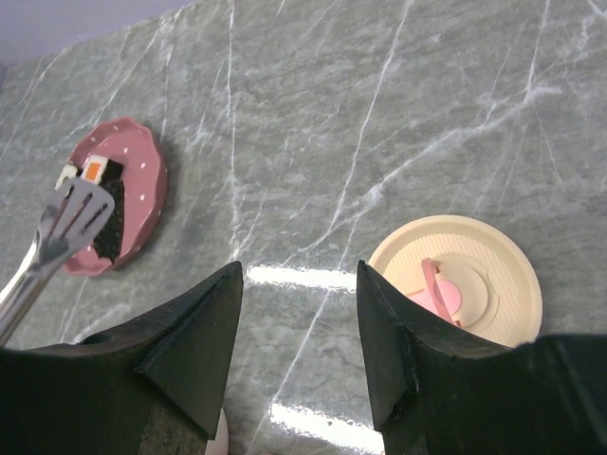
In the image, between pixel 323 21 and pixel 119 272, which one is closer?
pixel 323 21

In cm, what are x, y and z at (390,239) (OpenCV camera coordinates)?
(5.8, 1.0, 27.4)

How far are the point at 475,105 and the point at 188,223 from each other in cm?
29.3

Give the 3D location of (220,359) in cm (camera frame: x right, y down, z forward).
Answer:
(-2.8, 4.1, 11.4)

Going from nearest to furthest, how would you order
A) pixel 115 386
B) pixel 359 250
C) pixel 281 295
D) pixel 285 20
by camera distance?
pixel 115 386
pixel 359 250
pixel 281 295
pixel 285 20

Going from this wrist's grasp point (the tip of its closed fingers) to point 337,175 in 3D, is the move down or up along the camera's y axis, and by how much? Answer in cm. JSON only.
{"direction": "up", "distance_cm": 6.2}

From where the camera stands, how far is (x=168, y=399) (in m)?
0.075

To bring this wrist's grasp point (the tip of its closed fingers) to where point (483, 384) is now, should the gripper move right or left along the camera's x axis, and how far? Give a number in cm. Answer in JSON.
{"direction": "right", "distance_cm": 2.6}

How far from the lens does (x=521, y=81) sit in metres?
0.277

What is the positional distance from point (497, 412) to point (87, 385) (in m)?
0.052

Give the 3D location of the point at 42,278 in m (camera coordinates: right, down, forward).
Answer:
(-0.203, 0.040, 0.279)

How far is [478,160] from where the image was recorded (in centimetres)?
27.8

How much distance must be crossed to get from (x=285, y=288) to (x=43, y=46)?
64.1 cm

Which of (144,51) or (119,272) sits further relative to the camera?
(144,51)

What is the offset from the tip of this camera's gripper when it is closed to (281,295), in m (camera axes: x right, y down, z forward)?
(-0.020, 0.042, 0.176)

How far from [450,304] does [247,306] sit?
0.178 m

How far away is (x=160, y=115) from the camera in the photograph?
45.7cm

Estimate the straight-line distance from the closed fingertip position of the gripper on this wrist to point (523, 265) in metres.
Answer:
0.161

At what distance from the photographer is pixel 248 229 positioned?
1.170ft

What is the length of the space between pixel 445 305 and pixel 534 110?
15.9cm

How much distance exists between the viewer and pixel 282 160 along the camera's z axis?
35.8cm

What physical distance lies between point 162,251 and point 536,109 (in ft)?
1.206

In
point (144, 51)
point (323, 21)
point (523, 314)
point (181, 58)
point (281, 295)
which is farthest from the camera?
point (144, 51)

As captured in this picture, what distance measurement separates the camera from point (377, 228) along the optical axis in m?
0.301

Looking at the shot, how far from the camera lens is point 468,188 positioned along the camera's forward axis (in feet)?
0.907

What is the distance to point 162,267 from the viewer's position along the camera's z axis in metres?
0.396

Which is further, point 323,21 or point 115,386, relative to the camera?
point 323,21
